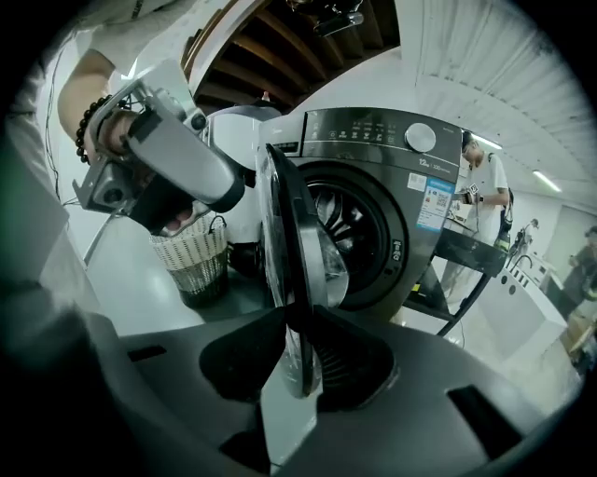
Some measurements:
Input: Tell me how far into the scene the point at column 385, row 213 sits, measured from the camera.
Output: Approx. 31 cm.
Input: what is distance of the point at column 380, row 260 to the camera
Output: Approx. 35 cm.
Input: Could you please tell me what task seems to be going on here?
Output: Opening or closing an appliance door
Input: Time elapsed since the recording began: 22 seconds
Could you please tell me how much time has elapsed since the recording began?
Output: 22 seconds
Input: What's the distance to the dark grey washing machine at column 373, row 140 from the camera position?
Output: Approx. 26 cm.
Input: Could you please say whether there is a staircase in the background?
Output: Yes, there is.
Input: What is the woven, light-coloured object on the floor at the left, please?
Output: A wicker basket
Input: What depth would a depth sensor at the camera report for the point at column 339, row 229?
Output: Approx. 42 cm.
